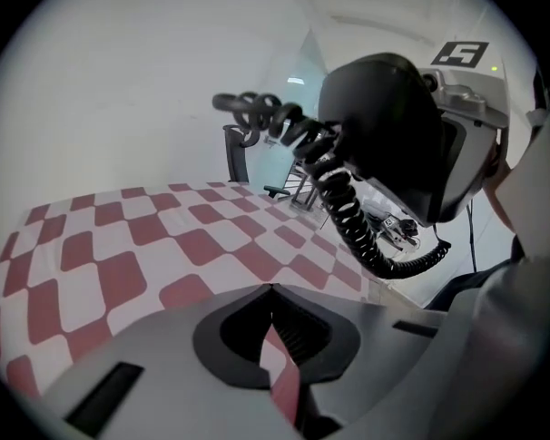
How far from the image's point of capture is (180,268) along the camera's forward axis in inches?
6.90

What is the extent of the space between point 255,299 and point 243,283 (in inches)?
5.29

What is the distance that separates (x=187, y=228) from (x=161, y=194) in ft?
0.53

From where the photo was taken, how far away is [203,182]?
45.6 cm

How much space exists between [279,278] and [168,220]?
9.85 inches

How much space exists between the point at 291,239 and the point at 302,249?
40 mm

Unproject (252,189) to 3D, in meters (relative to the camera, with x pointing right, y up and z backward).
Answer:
(-0.095, 0.133, -0.576)

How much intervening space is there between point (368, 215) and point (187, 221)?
59.48 inches

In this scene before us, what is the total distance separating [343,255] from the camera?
38.6cm

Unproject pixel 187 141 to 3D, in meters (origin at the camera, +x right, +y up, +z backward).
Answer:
(-0.588, 0.528, -0.751)

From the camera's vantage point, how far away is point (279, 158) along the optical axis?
162.4 cm

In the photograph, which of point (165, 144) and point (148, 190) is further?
point (165, 144)

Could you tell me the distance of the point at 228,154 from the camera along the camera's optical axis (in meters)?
0.55

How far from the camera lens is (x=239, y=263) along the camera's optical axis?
23.0cm

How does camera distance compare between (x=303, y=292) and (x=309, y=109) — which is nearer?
(x=303, y=292)

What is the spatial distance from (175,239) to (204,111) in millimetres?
962

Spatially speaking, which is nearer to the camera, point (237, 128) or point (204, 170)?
point (237, 128)

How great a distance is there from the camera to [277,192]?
1195 mm

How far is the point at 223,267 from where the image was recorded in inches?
8.32

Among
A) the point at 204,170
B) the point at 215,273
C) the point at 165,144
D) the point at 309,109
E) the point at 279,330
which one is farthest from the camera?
the point at 309,109

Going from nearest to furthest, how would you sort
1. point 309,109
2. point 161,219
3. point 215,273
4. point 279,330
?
point 279,330 → point 215,273 → point 161,219 → point 309,109

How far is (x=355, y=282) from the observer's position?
0.974 feet

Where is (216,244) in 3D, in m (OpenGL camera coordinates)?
(-0.111, -0.047, -0.246)
